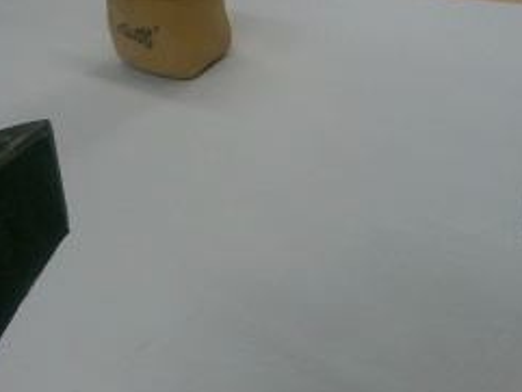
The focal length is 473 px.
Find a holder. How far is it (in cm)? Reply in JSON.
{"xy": [167, 7], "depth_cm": 29.0}
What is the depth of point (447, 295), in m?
0.18
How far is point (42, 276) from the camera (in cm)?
20.2
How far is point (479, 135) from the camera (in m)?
0.25
